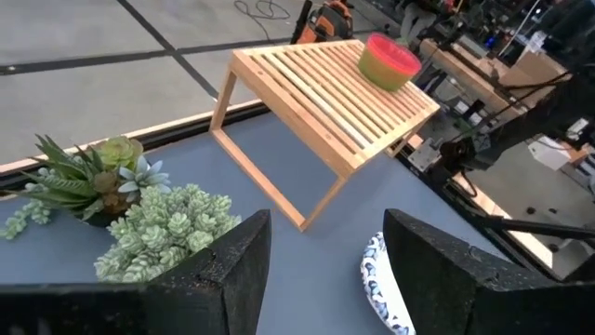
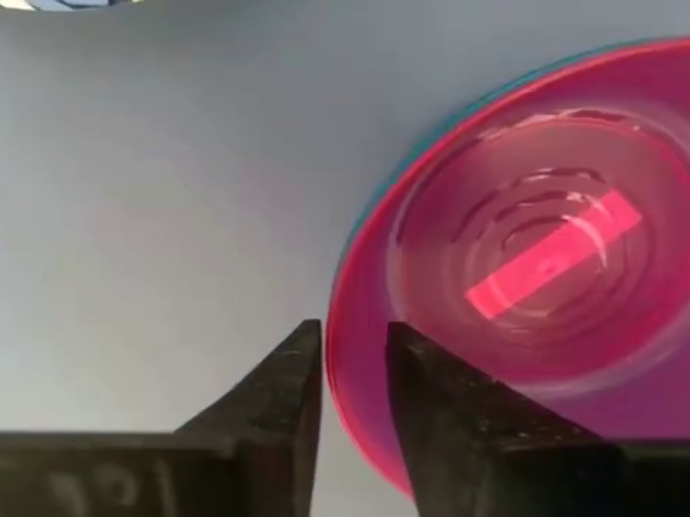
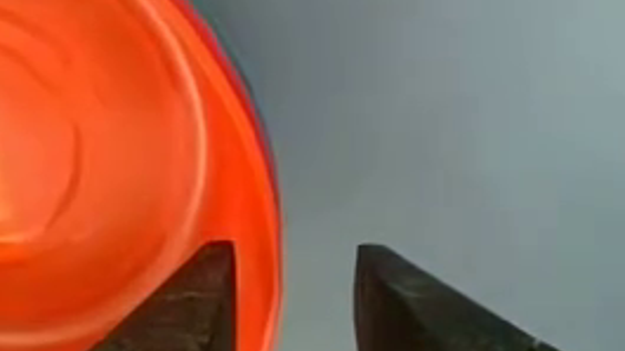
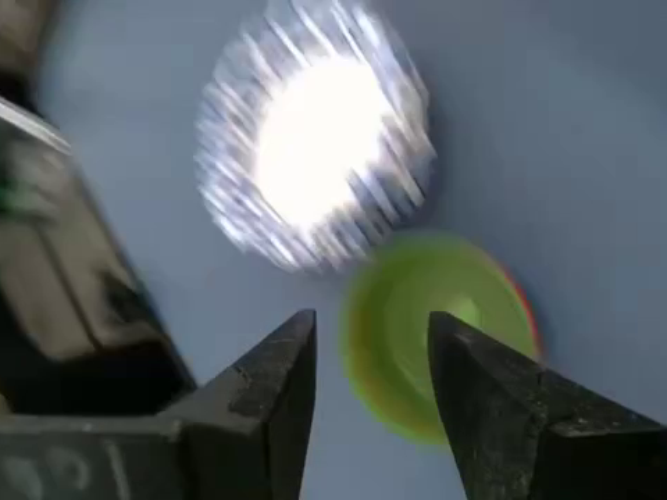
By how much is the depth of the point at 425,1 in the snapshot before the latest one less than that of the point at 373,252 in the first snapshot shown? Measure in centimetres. 33.9
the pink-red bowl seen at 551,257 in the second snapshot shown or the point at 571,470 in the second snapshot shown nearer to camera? point at 571,470 in the second snapshot shown
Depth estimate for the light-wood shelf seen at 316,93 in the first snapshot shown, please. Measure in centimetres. 49.4
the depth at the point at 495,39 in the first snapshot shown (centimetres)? 286.3
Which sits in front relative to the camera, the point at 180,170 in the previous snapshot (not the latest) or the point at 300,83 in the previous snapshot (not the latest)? point at 180,170 in the previous snapshot (not the latest)
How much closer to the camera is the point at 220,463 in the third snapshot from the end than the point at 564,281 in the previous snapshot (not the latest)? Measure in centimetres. 13.5
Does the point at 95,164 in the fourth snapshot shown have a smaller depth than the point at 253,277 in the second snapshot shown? nope
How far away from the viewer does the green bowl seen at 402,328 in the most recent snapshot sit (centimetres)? 29.9
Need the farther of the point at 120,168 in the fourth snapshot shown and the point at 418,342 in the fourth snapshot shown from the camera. point at 120,168 in the fourth snapshot shown
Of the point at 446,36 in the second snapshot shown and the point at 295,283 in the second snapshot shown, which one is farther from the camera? point at 295,283 in the second snapshot shown
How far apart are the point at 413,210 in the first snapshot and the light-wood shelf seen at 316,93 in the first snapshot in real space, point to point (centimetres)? 38.8
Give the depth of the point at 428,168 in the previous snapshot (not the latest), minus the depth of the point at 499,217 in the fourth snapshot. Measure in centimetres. -11.0
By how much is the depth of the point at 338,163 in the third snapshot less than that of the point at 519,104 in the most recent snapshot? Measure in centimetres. 10.5
